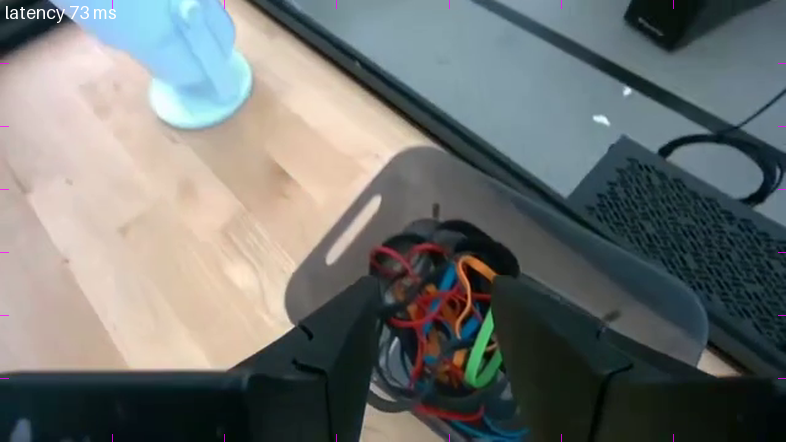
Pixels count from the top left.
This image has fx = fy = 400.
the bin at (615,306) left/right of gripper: Right
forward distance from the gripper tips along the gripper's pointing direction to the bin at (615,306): 14 cm
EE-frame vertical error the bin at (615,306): Down 9 cm
